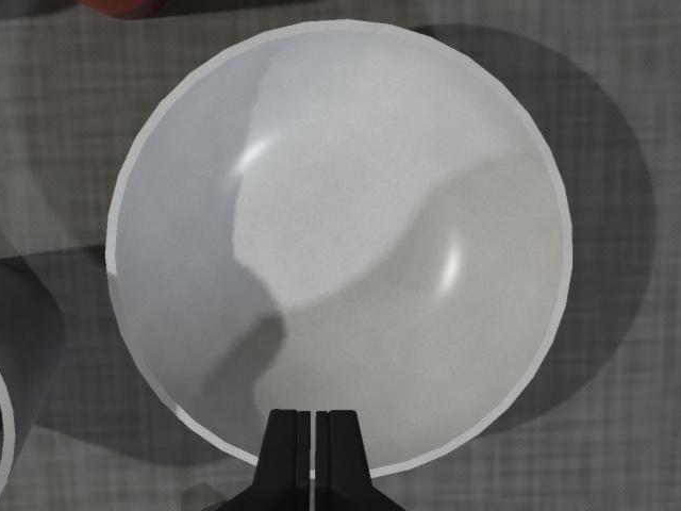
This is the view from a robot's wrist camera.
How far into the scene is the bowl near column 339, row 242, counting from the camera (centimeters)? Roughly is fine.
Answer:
Depth: 31 centimeters.
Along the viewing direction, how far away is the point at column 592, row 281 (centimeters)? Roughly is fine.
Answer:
That's 32 centimeters.
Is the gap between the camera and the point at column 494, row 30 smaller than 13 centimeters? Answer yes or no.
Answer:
no
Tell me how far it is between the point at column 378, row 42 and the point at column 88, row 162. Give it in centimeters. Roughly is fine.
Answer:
Straight line: 12 centimeters.
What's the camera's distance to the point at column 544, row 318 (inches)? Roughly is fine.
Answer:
Looks like 11 inches.
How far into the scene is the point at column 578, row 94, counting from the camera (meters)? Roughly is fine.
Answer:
Roughly 0.31 meters.
